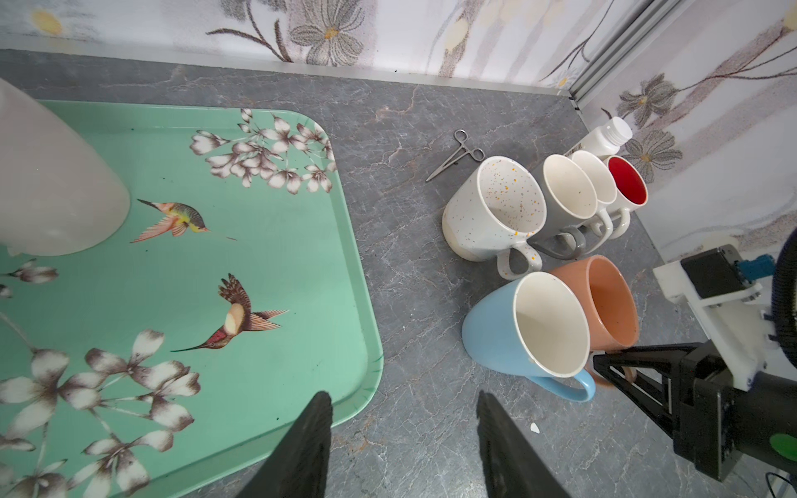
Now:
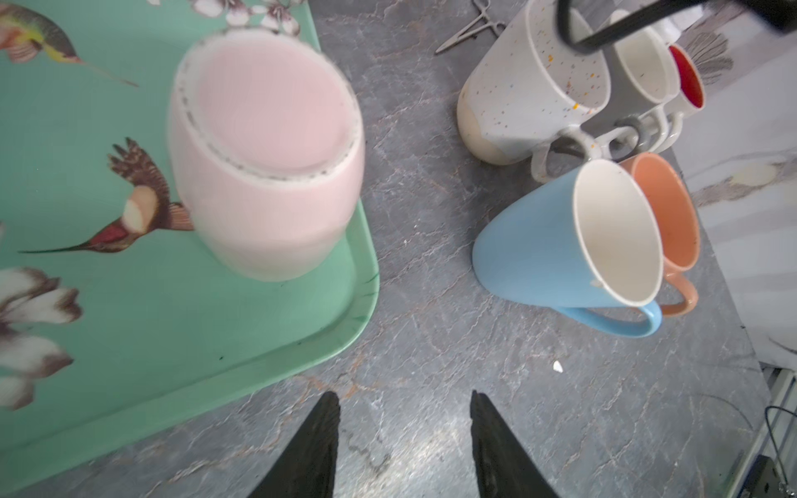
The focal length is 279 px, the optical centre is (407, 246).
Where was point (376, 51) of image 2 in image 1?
[382, 188]
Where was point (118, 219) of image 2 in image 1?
[222, 326]
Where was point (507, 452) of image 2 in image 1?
on the gripper
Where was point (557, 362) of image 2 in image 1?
[534, 424]
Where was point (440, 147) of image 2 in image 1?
[430, 252]
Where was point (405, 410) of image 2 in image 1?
[404, 462]
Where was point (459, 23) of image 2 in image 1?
[444, 155]
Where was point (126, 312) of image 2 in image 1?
[223, 387]
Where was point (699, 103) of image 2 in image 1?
[641, 200]
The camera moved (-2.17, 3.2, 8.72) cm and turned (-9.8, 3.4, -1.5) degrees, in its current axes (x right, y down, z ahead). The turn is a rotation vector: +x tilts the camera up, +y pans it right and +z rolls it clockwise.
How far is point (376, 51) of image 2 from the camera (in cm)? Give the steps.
Same point in image 1: (382, 188)
Lens distortion: small, but non-square pixels can throw off triangulation
Depth by eye ≈ 24.4 cm
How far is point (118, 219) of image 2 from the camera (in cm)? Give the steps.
Same point in image 1: (222, 326)
Lens distortion: small
Corrected for the turn = (222, 326) rotated by (9.8, -3.4, 1.5) degrees = (202, 273)
Parallax in x = 202 − 118 = 84 px
Pixels from centre = 202 − 407 = -205 px
Depth = (focal length × move right − pixels from centre × move ahead) ÷ parallax = (279 × (-2.17) − (-205) × 8.72) ÷ 84 = (-605.43 − (-1787.6)) ÷ 84 = 1182.17 ÷ 84 = 14.1 cm
